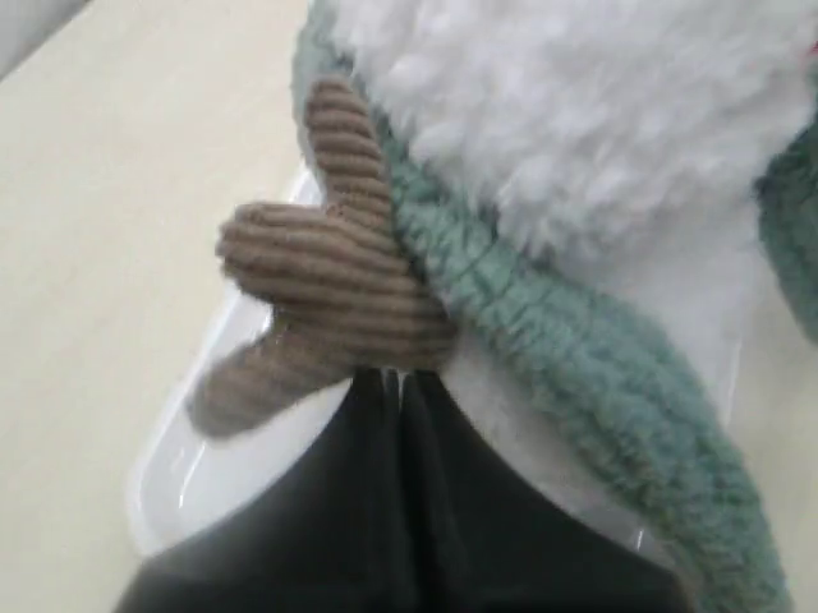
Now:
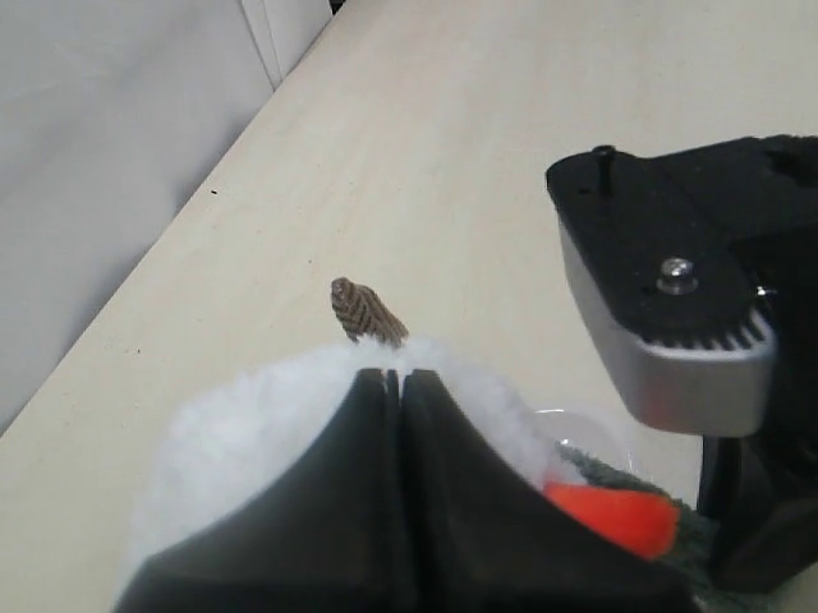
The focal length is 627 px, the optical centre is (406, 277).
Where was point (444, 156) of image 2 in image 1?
out of view
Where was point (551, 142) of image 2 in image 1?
out of view
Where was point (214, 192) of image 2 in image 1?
out of view
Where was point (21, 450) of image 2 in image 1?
[117, 20]
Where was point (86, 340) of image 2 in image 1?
out of view
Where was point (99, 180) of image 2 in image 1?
out of view
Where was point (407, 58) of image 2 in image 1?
out of view
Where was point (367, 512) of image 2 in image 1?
on the gripper
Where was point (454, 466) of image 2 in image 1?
on the gripper
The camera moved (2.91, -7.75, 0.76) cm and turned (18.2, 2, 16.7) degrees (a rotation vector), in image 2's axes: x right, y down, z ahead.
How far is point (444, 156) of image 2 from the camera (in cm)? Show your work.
Match in image 1: out of view, so can't triangulate
Depth by eye ~ 49.1 cm
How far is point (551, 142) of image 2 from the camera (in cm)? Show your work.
Match in image 1: out of view, so can't triangulate
Depth by eye ~ 46.7 cm
